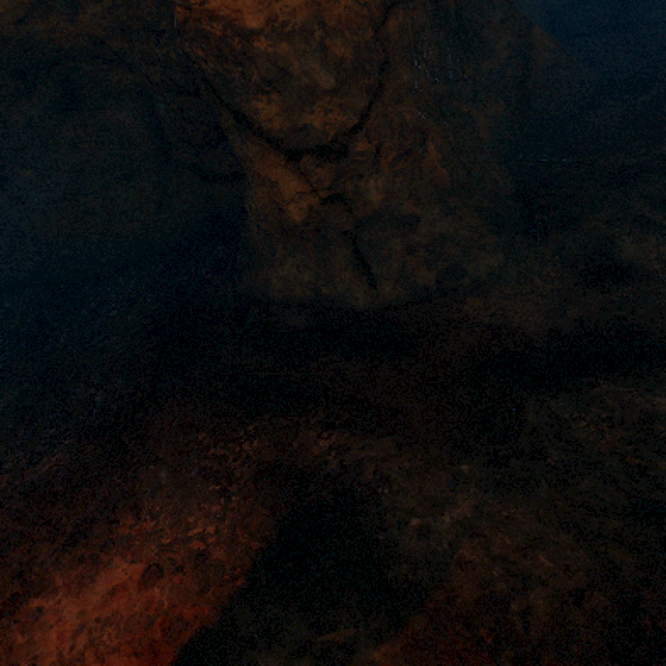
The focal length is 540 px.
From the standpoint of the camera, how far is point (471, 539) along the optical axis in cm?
260

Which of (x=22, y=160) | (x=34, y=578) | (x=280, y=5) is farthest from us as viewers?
(x=22, y=160)

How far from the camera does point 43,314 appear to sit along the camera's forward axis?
572 cm

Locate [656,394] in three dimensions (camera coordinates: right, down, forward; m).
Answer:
(1.64, 0.29, 3.02)

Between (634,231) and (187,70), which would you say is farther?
(187,70)

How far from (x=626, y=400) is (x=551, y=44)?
4.54 m

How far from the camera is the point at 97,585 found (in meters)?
2.84

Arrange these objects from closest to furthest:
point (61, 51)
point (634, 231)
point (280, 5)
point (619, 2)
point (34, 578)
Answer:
point (34, 578) < point (280, 5) < point (634, 231) < point (61, 51) < point (619, 2)

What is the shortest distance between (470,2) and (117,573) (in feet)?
19.3

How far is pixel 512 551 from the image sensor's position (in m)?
2.53

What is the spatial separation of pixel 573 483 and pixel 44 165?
584 cm

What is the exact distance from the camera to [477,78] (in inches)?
220

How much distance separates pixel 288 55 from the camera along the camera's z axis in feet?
11.2

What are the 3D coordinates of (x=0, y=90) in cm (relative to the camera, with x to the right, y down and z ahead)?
(-350, -256, 517)

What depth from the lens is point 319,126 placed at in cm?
358

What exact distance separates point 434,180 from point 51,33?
4.05 m

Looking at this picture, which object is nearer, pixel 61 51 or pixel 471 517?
pixel 471 517

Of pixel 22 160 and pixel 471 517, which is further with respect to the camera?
pixel 22 160

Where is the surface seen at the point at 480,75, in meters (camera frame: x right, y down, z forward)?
(1.52, -2.72, 5.66)

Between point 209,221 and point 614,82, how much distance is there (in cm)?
479

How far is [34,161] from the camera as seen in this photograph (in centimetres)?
568

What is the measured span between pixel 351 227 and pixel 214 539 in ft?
7.59

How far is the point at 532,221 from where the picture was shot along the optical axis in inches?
162
